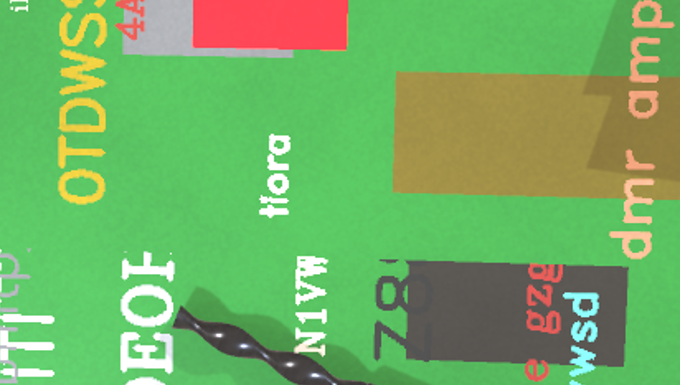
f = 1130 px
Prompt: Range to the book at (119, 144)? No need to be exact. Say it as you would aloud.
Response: sixteen centimetres

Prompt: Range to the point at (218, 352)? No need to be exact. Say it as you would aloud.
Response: seventeen centimetres

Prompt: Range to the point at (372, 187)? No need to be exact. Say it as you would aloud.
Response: sixteen centimetres

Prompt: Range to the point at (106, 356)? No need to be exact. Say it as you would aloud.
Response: seventeen centimetres

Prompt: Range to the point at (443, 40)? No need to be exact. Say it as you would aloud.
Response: sixteen centimetres

